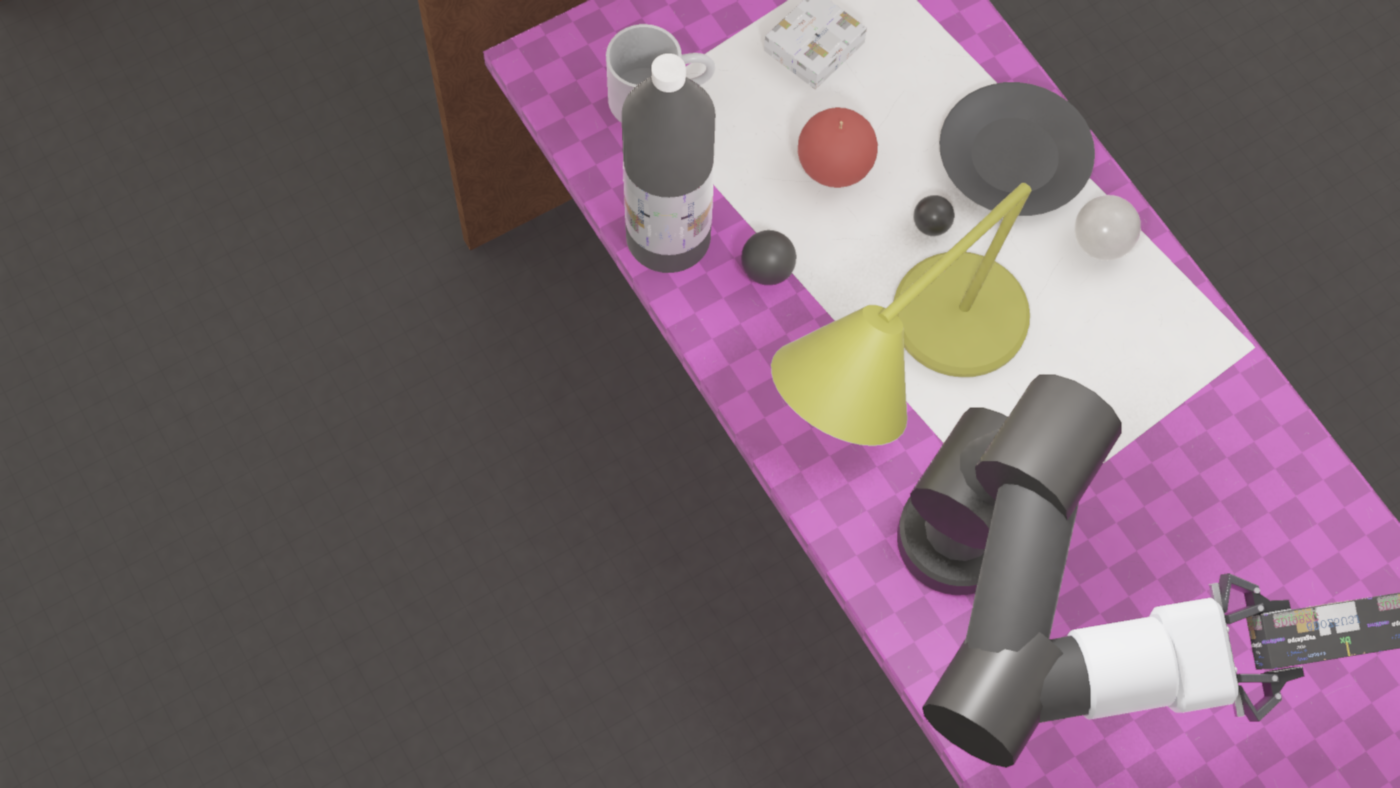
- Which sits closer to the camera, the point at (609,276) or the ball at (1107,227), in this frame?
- The ball at (1107,227) is closer to the camera.
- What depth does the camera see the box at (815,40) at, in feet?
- Looks like 7.1 ft.
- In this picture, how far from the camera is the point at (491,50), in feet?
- Roughly 7.2 ft.
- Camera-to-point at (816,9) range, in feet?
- It's 7.2 ft away.
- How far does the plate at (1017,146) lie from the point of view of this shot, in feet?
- The depth is 7.1 ft.
